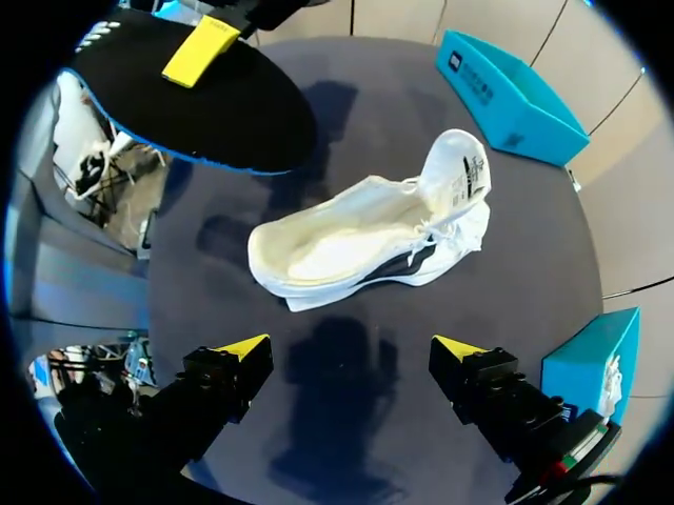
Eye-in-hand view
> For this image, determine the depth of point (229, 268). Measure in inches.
~10.3 in
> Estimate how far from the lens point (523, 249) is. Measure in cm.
~29.0 cm
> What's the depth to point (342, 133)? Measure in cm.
~32.5 cm
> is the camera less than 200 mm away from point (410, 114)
No
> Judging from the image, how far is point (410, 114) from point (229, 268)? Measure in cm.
~40.9 cm
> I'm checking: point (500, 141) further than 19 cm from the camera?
Yes
